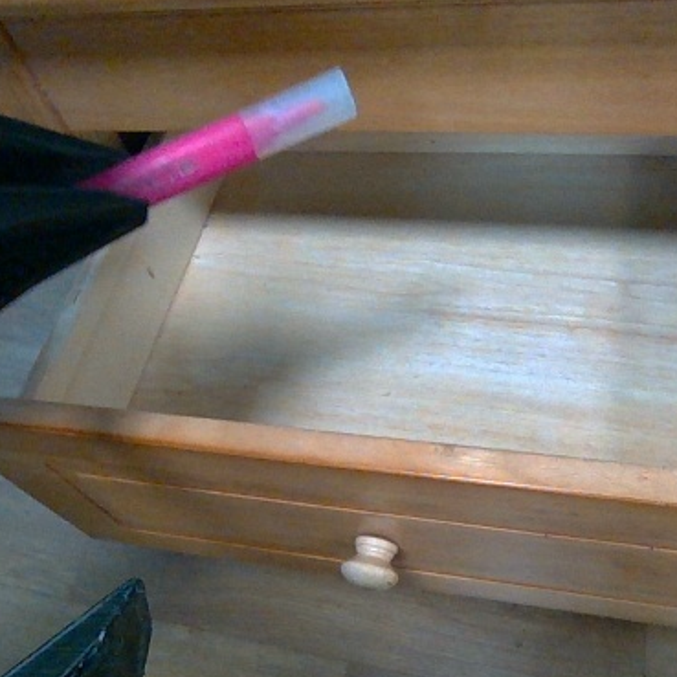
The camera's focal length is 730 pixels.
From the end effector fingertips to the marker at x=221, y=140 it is 18.1 cm.
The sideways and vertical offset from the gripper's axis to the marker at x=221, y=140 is 5.7 cm to the left and 3.6 cm up.
